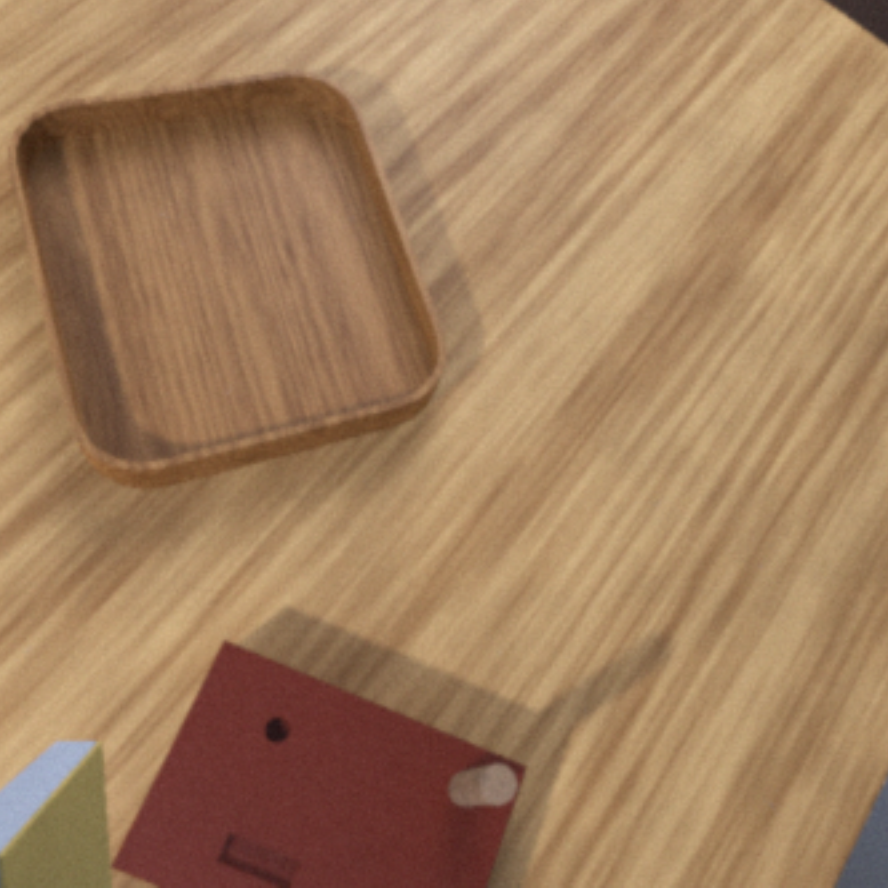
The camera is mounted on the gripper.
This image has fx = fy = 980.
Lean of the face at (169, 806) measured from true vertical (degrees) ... 90 degrees
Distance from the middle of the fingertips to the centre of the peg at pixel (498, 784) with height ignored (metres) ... 0.038 m
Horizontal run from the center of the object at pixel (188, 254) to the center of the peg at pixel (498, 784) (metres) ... 0.233 m
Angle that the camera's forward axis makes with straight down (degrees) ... 22 degrees
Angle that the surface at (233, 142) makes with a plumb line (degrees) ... 90 degrees
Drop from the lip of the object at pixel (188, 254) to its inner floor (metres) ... 0.020 m
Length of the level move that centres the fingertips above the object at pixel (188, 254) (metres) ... 0.228 m
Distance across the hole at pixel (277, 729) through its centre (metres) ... 0.009 m
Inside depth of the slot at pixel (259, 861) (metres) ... 0.003 m
